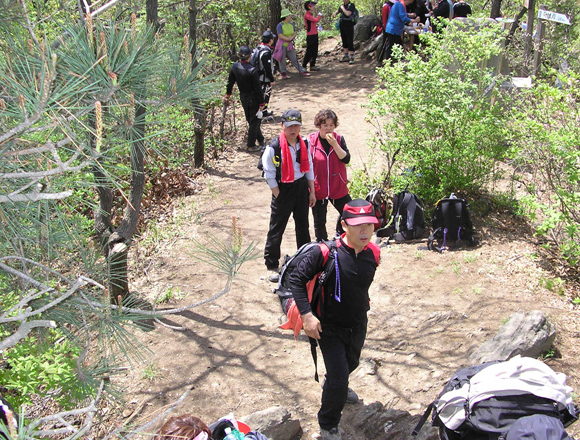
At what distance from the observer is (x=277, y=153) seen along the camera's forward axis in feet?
18.2

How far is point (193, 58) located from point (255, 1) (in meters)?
11.0

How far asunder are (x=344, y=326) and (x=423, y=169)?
3.59m

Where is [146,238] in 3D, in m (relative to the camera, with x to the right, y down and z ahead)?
(-1.93, 0.25, 7.58)

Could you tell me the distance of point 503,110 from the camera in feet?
24.2

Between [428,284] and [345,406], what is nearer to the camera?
[345,406]

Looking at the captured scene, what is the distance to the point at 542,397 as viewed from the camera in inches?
107

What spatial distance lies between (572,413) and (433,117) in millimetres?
4435

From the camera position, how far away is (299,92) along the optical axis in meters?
12.8

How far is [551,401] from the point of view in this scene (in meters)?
2.73

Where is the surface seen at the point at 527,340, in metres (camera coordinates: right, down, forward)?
(1.91, 0.97, 4.46)

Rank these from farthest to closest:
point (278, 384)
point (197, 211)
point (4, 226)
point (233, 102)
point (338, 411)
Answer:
point (233, 102), point (197, 211), point (278, 384), point (338, 411), point (4, 226)

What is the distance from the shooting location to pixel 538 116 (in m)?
5.96

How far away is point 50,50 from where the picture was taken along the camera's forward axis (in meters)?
2.67

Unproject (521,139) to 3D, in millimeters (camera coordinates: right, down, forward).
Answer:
(2626, -913, 6299)

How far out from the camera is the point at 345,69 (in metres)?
14.4

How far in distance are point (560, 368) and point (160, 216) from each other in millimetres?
5668

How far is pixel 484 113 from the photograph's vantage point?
6.58 m

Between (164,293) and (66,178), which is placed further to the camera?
(164,293)

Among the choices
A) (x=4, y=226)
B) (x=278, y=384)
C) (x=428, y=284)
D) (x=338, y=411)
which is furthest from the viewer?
(x=428, y=284)

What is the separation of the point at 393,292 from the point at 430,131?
211 centimetres

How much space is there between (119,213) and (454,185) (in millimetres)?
4431

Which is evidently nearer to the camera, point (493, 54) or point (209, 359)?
point (209, 359)
